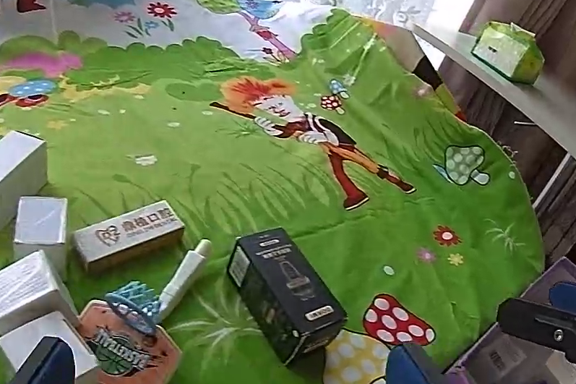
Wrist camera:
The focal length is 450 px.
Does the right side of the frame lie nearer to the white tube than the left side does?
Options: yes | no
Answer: no
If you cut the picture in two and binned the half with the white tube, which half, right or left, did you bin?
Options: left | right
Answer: left
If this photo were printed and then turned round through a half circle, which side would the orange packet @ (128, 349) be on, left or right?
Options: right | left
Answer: right
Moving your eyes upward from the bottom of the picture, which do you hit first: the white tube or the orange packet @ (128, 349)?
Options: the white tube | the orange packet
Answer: the orange packet
